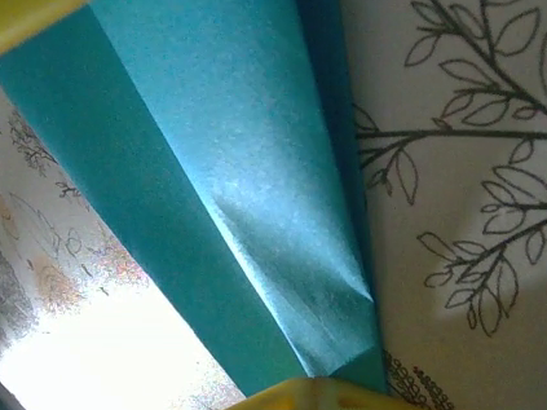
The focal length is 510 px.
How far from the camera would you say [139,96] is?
9.1 centimetres

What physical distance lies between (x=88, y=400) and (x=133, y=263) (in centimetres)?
10.2

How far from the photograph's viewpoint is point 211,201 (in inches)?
3.51

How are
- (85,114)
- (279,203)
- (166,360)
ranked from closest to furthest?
(279,203)
(85,114)
(166,360)

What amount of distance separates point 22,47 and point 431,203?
9.3cm

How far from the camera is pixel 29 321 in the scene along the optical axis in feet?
0.68

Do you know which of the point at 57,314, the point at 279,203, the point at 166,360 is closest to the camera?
the point at 279,203

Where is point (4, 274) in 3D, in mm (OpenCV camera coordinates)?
(-105, 27, 205)

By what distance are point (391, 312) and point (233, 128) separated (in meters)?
0.04

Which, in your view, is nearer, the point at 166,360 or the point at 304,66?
the point at 304,66

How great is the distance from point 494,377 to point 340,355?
0.03 metres

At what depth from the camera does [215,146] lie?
0.08 metres

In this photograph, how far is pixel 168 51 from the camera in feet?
0.25

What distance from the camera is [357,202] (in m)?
0.07

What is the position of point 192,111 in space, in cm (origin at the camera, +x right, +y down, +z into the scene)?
(-1.3, -1.5, 8.1)

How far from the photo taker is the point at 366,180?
6.7cm

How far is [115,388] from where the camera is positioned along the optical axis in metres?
0.17

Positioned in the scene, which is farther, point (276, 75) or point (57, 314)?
point (57, 314)

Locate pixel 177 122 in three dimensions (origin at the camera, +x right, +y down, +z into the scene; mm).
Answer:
(-16, -14, 85)

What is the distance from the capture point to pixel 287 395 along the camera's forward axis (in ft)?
0.27

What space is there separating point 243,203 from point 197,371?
0.06 m

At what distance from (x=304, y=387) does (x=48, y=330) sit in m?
0.14

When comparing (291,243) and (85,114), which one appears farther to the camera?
(85,114)
